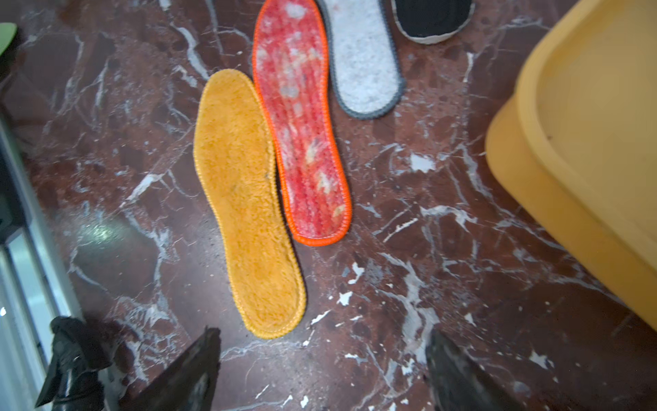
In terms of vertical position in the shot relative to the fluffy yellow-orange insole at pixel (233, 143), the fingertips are further down.
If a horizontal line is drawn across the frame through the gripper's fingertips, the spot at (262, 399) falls below it.
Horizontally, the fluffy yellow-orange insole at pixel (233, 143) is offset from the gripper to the left.
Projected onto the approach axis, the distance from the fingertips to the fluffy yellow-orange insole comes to 15.9 centimeters.
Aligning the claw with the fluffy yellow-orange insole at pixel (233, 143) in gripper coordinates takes 8.5 centimeters to the left and 4.0 centimeters up.
